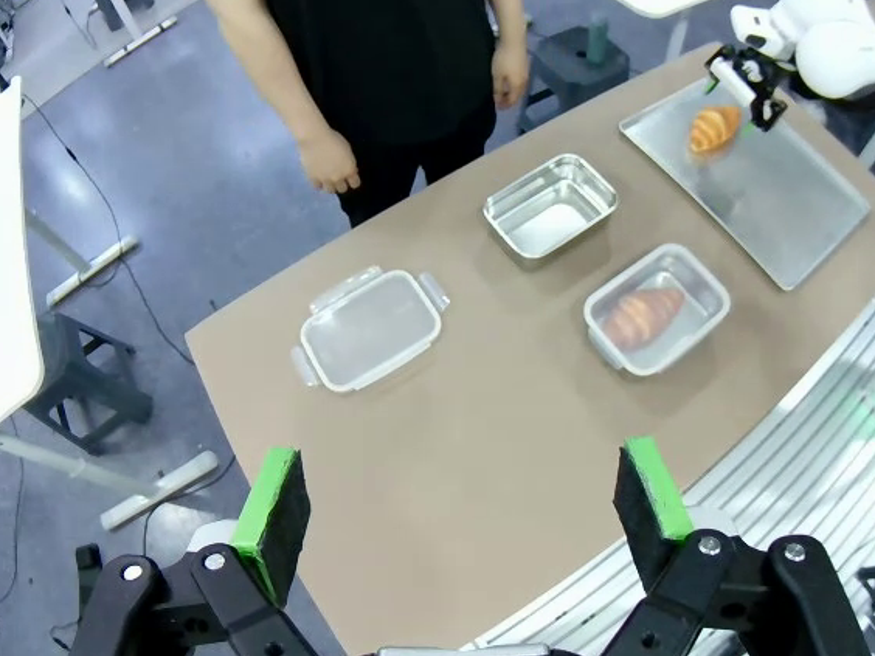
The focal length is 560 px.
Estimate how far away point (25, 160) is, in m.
2.359
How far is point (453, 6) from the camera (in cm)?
74.4
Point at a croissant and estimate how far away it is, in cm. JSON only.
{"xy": [643, 315], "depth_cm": 77.6}
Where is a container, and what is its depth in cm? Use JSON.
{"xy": [670, 265], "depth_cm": 77.8}
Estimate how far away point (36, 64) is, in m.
2.819
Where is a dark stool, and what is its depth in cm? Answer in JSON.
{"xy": [75, 377], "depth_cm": 138.2}
